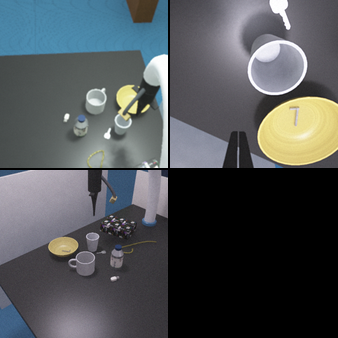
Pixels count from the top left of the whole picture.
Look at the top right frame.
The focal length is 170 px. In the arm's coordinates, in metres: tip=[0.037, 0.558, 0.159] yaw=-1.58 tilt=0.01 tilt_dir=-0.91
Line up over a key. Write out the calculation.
Key: at (280, 9)
Going straight down, the gripper lands at: (238, 53)
Offset right in the image ≈ 0.059 m
Offset up in the image ≈ 0.065 m
Image right, in the arm's axes = (cos(yaw), sin(yaw)) = (cos(-1.58), sin(-1.58)) = (-0.009, -1.000)
Image up, in the arm's axes = (-sin(yaw), cos(yaw)) = (1.000, -0.009)
Move = offset right · image right + offset up · image up = 0.059 · (-0.009, -1.000) + 0.065 · (1.000, -0.009) = (0.064, -0.060) m
Goal = tip + move = (0.037, 0.558) + (0.064, -0.060) = (0.101, 0.498) m
Length of the move = √(0.064² + (-0.060)²) = 0.088 m
Lined up before the move (within 0.02 m)? 0.088 ≥ 0.02, so no
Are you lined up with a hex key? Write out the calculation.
Hex key: at (296, 114)
Going straight down, the gripper lands at: (238, 53)
Offset right in the image ≈ 0.109 m
Offset up in the image ≈ -0.116 m
Image right, in the arm's axes = (cos(yaw), sin(yaw)) = (cos(-1.58), sin(-1.58)) = (-0.009, -1.000)
Image up, in the arm's axes = (-sin(yaw), cos(yaw)) = (1.000, -0.009)
Move = offset right · image right + offset up · image up = 0.109 · (-0.009, -1.000) + (-0.116) · (1.000, -0.009) = (-0.117, -0.108) m
Goal = tip + move = (0.037, 0.558) + (-0.117, -0.108) = (-0.080, 0.450) m
Length of the move = √((-0.117)² + (-0.108)²) = 0.159 m
Lined up (within 0.02 m)? 0.159 ≥ 0.02, so no
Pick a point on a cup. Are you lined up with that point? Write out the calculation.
Cup: at (276, 65)
Going straight down, the gripper lands at: (238, 53)
Offset right in the image ≈ 0.058 m
Offset up in the image ≈ -0.012 m
Image right, in the arm's axes = (cos(yaw), sin(yaw)) = (cos(-1.58), sin(-1.58)) = (-0.009, -1.000)
Image up, in the arm's axes = (-sin(yaw), cos(yaw)) = (1.000, -0.009)
Move = offset right · image right + offset up · image up = 0.058 · (-0.009, -1.000) + (-0.012) · (1.000, -0.009) = (-0.013, -0.058) m
Goal = tip + move = (0.037, 0.558) + (-0.013, -0.058) = (0.024, 0.500) m
Length of the move = √((-0.013)² + (-0.058)²) = 0.059 m
Lined up (within 0.02 m)? 0.059 ≥ 0.02, so no
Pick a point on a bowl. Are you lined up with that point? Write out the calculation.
Bowl: at (309, 133)
Going straight down, the gripper lands at: (238, 53)
Offset right in the image ≈ 0.144 m
Offset up in the image ≈ -0.165 m
Image right, in the arm's axes = (cos(yaw), sin(yaw)) = (cos(-1.58), sin(-1.58)) = (-0.009, -1.000)
Image up, in the arm's axes = (-sin(yaw), cos(yaw)) = (1.000, -0.009)
Move = offset right · image right + offset up · image up = 0.144 · (-0.009, -1.000) + (-0.165) · (1.000, -0.009) = (-0.166, -0.143) m
Goal = tip + move = (0.037, 0.558) + (-0.166, -0.143) = (-0.129, 0.415) m
Length of the move = √((-0.166)² + (-0.143)²) = 0.219 m
Lined up (within 0.02 m)? 0.219 ≥ 0.02, so no
